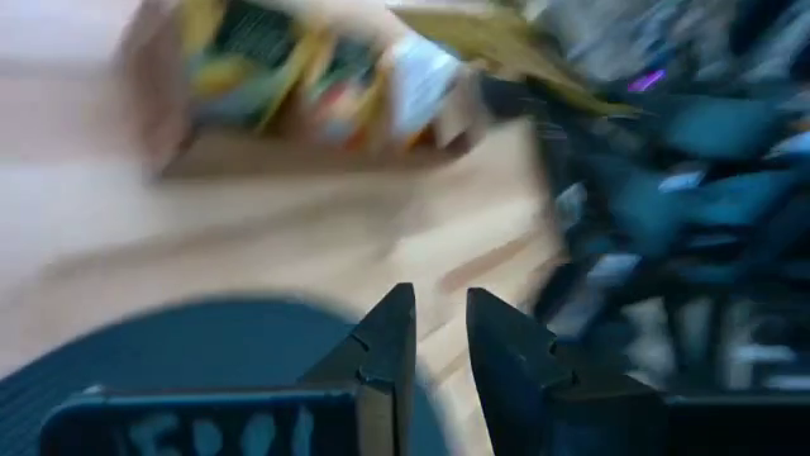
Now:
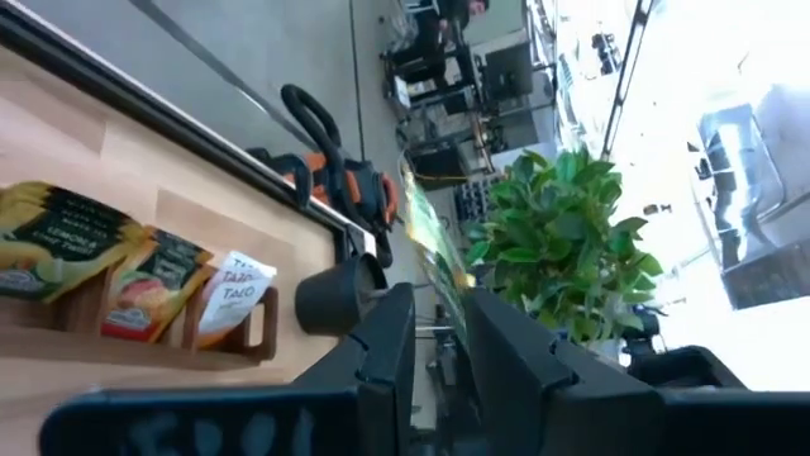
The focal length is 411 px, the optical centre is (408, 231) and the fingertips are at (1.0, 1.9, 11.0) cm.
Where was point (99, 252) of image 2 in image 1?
[289, 53]
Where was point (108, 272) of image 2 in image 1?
[302, 79]
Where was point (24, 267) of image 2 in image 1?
[233, 88]
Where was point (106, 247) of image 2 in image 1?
[292, 45]
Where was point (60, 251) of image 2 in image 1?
[255, 60]
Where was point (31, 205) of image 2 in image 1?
[206, 10]
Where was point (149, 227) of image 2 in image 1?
[318, 17]
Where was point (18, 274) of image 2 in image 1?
[231, 96]
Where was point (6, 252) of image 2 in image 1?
[214, 73]
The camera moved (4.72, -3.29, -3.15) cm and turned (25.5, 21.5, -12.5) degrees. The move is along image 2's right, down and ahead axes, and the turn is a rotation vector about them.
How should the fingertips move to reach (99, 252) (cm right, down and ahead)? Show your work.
Match in image 1: (289, 53)
Lens distortion: small
With the camera's turn undone = (289, 53) rotated by (-25.5, -21.5, 12.5) degrees = (144, 193)
Shift in y = 193 − 252 = -59 px
Pixels from centre = 193 − 231 = -38 px
Depth = (focal length × move down − pixels from centre × move ahead) ÷ shift = (411 × (-3.29) − (-38) × (-3.15)) ÷ (-59) = (-1352.19 − 119.7) ÷ (-59) = -1471.89 ÷ (-59) = 24.9 cm
Right of the camera ≈ -19.0 cm
Down from the camera ≈ 1.3 cm
From the fingertips = (right, down, depth) − fingertips = (-19.0, 1.3, 24.9) − (1.0, 1.9, 11.0) = (-20.0, -0.6, 13.9) cm
Between the fingers? no
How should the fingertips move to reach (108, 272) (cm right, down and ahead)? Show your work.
Match in image 1: (302, 79)
Lens distortion: small
With the camera's turn undone = (302, 79) rotated by (-25.5, -21.5, 12.5) degrees = (147, 221)
Shift in y = 221 − 272 = -51 px
Pixels from centre = 221 − 231 = -10 px
Depth = (focal length × move down − pixels from centre × move ahead) ÷ shift = (411 × (-3.29) − (-10) × (-3.15)) ÷ (-51) = (-1352.19 − 31.5) ÷ (-51) = -1383.69 ÷ (-51) = 27.1 cm
Right of the camera ≈ -20.1 cm
Down from the camera ≈ 2.7 cm
From the fingertips = (right, down, depth) − fingertips = (-20.1, 2.7, 27.1) − (1.0, 1.9, 11.0) = (-21.1, 0.8, 16.1) cm
Between the fingers? no
